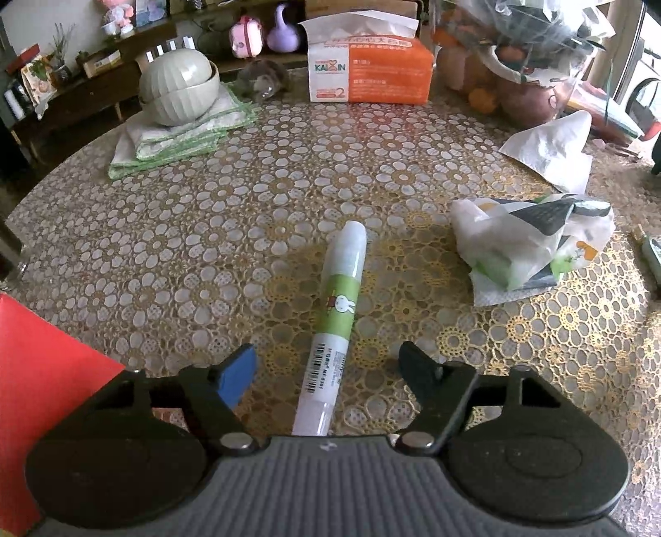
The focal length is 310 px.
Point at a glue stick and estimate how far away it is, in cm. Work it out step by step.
Pixel: (337, 314)
Edges: (316, 326), (350, 333)
Size in pixels = √((350 - 316)² + (333 - 326)²) = 35 px
Physical size ≈ 1.8 cm
Distance from the camera = focal length · physical size / size in pixels = 310 · 1.8 / 35 = 15.9 cm
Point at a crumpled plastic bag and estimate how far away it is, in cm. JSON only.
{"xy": [533, 248], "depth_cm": 13.2}
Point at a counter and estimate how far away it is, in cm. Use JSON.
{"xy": [198, 248], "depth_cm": 20.5}
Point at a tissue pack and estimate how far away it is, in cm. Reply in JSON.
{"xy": [368, 70], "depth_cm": 26.2}
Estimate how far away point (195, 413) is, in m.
0.07
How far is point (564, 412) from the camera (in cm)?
5.6
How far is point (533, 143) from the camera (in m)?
0.25
